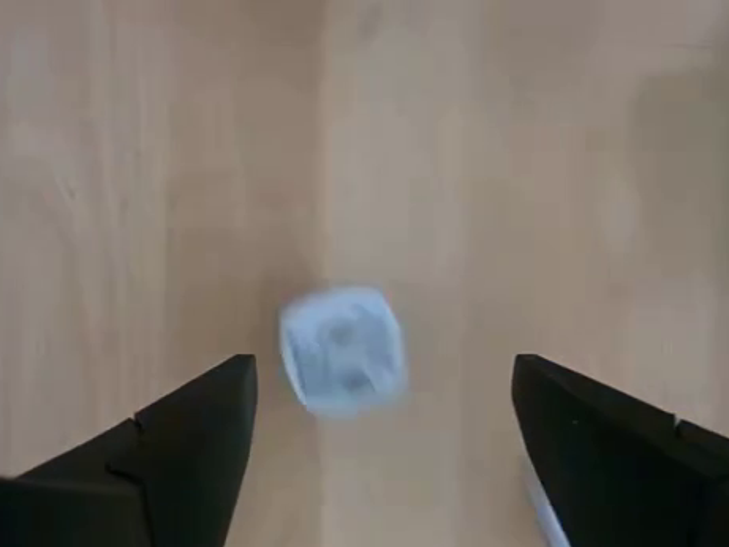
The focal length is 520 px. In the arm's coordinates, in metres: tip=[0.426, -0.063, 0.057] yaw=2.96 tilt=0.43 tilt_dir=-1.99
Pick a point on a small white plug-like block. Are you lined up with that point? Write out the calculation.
Small white plug-like block: at (343, 351)
Going straight down, the gripper lands at: (377, 373)
Gap right in the picture ≈ -0.008 m
Gap up in the picture ≈ 0.006 m
Picture right, in the arm's axes = (cos(yaw), sin(yaw)) = (cos(2.96), sin(2.96)) = (-0.984, 0.181)
Picture up, in the arm's axes = (-sin(yaw), cos(yaw)) = (-0.181, -0.984)
Move = gap right × picture right + gap up × picture up = -0.008 × (-0.984, 0.181) + 0.006 × (-0.181, -0.984) = (0.007, -0.007) m
New position = tip + move = (0.426, -0.063) + (0.007, -0.007) = (0.433, -0.070) m
Distance to move = √(0.007² + (-0.007)²) = 0.010 m
Lined up (within 0.02 m)? 0.010 < 0.02, so yes
